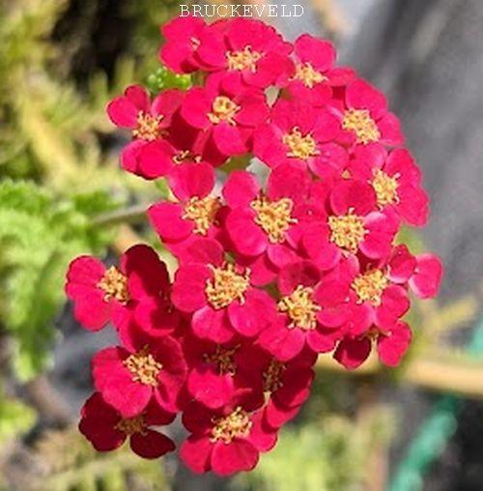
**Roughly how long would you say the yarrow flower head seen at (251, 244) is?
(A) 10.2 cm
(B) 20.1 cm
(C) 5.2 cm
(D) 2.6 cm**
C

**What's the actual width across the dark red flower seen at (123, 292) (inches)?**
0.5 in

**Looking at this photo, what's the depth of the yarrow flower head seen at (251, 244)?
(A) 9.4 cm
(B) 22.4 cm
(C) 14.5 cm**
B

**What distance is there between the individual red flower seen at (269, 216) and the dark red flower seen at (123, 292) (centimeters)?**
2.0 cm

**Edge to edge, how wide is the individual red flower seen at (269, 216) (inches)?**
0.4 in

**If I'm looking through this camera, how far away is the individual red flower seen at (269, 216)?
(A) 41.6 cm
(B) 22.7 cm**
B

